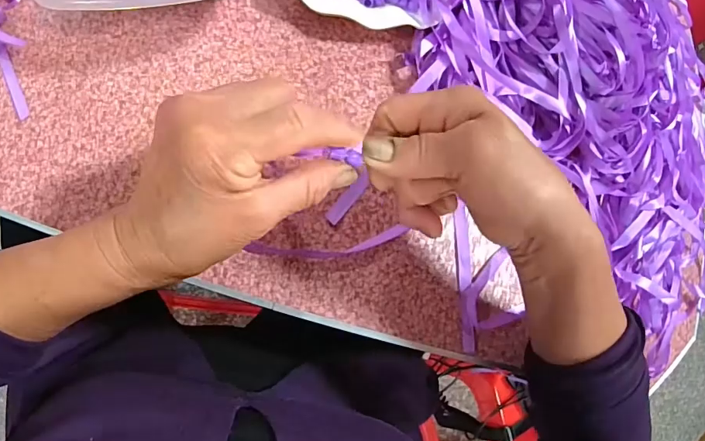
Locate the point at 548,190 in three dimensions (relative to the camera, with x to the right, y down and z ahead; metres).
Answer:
(0.104, -0.014, 0.235)

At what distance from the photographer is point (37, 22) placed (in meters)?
0.30

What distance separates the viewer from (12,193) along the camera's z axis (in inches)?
10.95

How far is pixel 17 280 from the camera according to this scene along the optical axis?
21.2 cm

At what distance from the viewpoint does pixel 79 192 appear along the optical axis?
0.29 metres

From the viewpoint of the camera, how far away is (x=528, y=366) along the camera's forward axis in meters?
0.33

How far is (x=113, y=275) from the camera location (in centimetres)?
21.8

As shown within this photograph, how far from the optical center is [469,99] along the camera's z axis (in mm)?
248

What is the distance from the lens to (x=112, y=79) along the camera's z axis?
1.019 feet

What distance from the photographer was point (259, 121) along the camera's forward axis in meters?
0.20

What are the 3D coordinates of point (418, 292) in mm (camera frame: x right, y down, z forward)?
(49, 52, 343)

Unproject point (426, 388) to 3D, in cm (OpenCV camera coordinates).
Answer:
(10.1, 20.9, 57.3)
